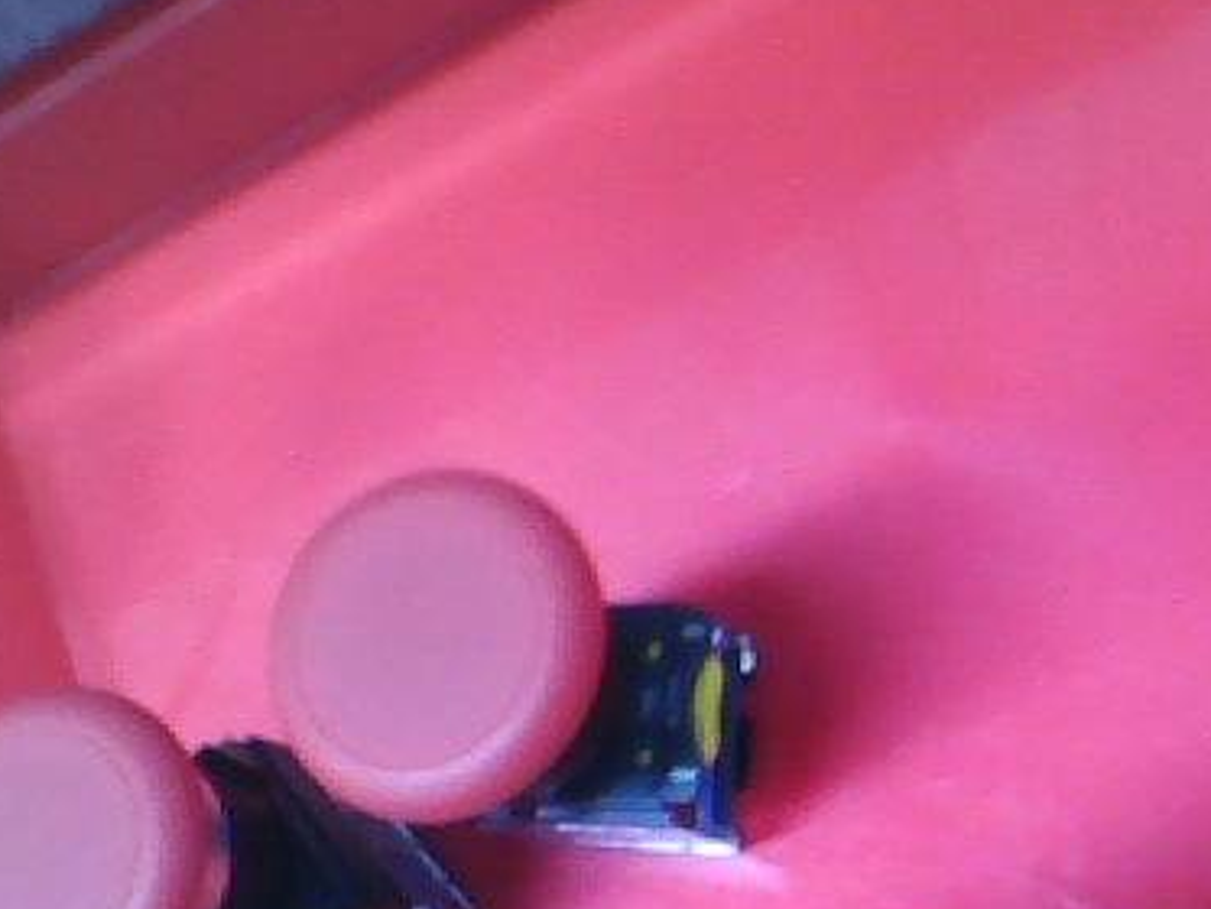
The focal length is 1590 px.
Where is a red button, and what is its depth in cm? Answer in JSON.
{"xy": [439, 634], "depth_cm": 16.7}
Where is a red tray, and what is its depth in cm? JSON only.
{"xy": [1131, 329], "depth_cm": 23.0}
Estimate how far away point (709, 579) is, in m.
0.24
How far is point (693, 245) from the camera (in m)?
0.26
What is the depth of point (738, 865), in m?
0.23
